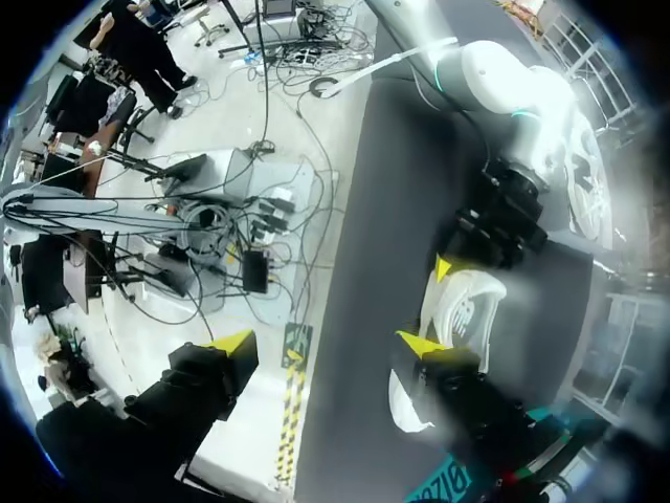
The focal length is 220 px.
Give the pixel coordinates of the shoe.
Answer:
[461,309]

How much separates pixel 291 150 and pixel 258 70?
84.0 cm

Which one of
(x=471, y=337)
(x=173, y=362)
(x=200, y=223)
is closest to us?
(x=173, y=362)

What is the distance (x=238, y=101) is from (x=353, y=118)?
826 millimetres

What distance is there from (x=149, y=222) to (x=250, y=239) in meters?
0.495

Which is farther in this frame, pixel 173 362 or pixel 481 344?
pixel 481 344

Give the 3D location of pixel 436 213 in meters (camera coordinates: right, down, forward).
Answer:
(0.168, -0.063, 0.311)

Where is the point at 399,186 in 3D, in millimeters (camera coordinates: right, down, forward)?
(110, -104, 318)

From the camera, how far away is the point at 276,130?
1135mm

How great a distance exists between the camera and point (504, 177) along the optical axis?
209 millimetres

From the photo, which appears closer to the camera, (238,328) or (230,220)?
(230,220)

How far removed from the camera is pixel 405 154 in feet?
1.042

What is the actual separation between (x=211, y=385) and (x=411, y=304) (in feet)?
0.997

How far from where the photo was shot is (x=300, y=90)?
1.127 m

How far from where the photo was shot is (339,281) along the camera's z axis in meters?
0.328

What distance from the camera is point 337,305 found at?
1.075 feet

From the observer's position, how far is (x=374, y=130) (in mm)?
324

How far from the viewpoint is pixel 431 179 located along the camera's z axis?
31.2 cm
